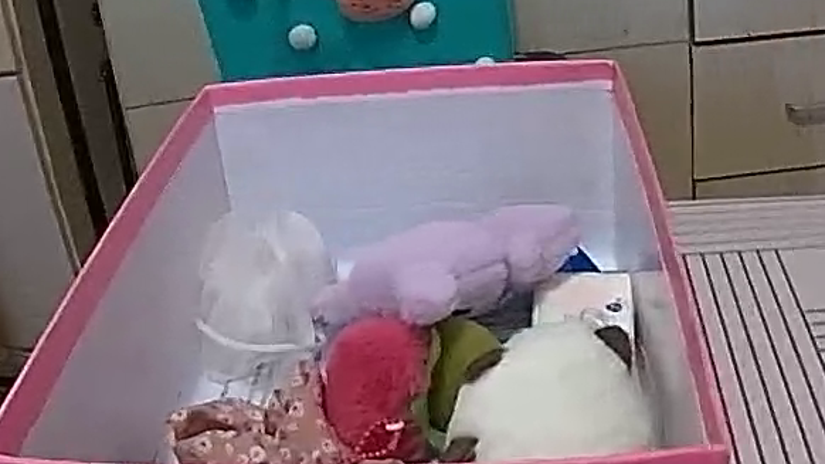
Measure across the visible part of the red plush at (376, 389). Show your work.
Actual size ≈ 4.0 cm
Edge pixels: (321, 386), (428, 392)
Size in the image = √((428 - 321)² + (392 - 386)²) = 107 px
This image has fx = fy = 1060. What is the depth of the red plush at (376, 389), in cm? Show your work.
Distance = focal length · actual size / size in the image = 1060 · 4.0 / 107 = 39.6 cm
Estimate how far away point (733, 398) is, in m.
0.437
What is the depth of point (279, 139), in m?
0.516
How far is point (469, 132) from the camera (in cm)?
51.1
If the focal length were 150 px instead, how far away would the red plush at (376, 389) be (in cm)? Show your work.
Distance = focal length · actual size / size in the image = 150 · 4.0 / 107 = 5.6 cm
